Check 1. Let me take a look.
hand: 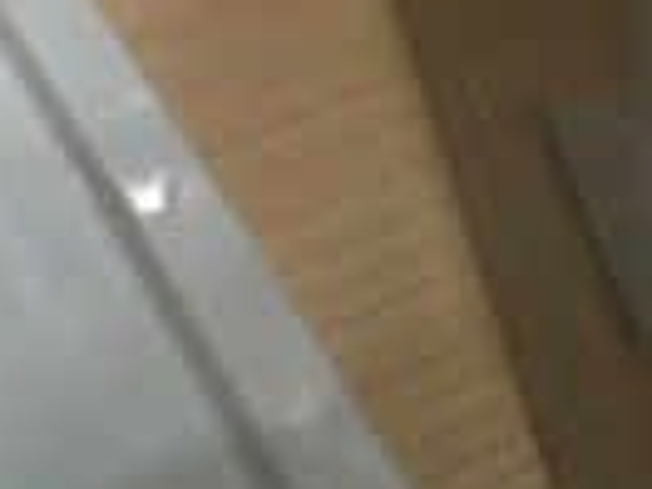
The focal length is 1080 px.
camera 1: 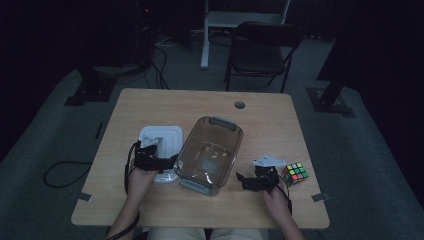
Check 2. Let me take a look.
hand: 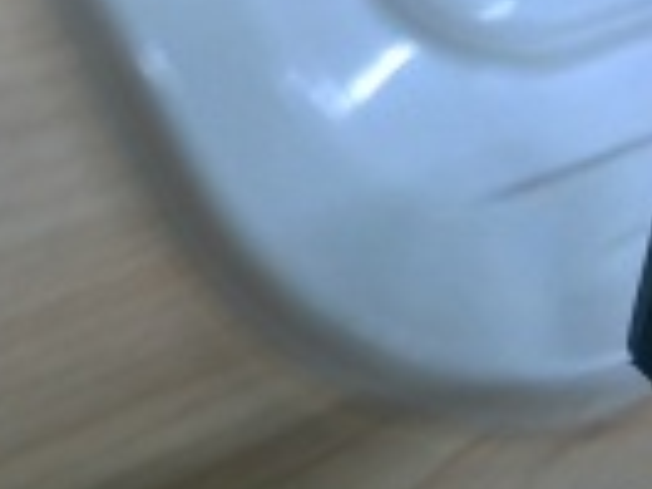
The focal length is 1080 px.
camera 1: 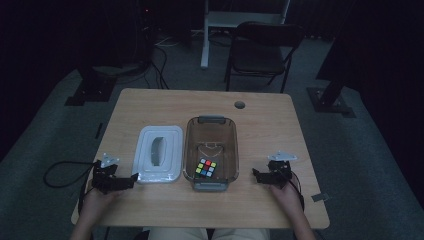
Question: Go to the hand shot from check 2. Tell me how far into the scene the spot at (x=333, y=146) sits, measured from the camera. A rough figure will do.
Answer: 0.13m

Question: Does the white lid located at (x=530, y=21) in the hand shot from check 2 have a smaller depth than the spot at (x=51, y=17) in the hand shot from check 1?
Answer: Yep

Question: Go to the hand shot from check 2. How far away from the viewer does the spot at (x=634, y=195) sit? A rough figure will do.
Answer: 0.14m

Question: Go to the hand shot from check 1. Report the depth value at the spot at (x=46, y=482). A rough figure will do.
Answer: 0.16m

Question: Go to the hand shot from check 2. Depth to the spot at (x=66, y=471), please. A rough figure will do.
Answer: 0.12m

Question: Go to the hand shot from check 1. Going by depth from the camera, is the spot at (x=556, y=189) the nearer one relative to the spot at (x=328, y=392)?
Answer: Nope

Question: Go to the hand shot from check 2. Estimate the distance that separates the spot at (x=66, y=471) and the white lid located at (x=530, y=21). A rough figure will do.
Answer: 0.08m

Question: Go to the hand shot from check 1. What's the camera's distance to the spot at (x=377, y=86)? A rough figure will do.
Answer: 0.21m

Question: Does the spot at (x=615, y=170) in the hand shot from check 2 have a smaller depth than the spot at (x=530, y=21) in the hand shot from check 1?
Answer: Yep

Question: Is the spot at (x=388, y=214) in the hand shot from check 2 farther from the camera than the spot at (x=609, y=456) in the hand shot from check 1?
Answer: Nope

